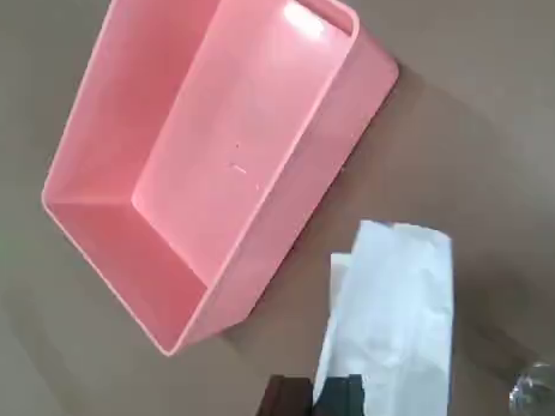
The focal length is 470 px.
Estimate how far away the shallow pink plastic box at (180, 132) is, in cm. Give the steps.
True size ≈ 25.0 cm
Edges: (86, 73), (309, 214)
Apparent size = √((309 - 86)² + (214 - 73)²) = 264 px
Distance = focal length · true size / apparent size = 470 · 25.0 / 264 = 44.5 cm
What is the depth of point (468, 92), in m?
0.373
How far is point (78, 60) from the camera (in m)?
0.600
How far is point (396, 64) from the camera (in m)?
0.388
